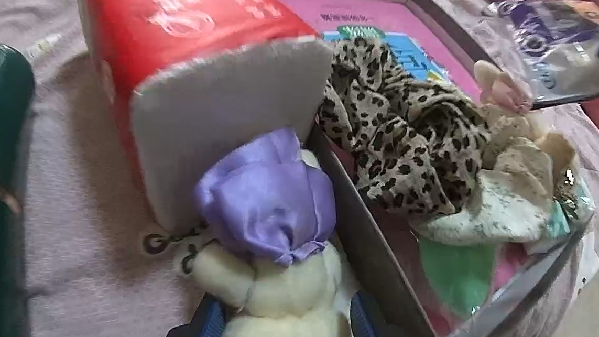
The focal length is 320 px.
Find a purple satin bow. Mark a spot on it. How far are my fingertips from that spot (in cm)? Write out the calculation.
Where the fingertips would meet: pixel (290, 295), depth ≈ 13.1 cm
Purple satin bow: pixel (261, 199), depth ≈ 10.0 cm
Forward = object depth - fingertip depth = 10.0 - 13.1 = -3.1 cm
Right of the fingertips ≈ -0.9 cm
Down from the fingertips ≈ -3.9 cm
Total distance = sqrt(forward^2 + right^2 + down^2) = sqrt((-3.1)^2 + (-0.9)^2 + (-3.9)^2) = 5.1 cm
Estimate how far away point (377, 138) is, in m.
0.13
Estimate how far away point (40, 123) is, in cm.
14.7
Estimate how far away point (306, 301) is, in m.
0.10
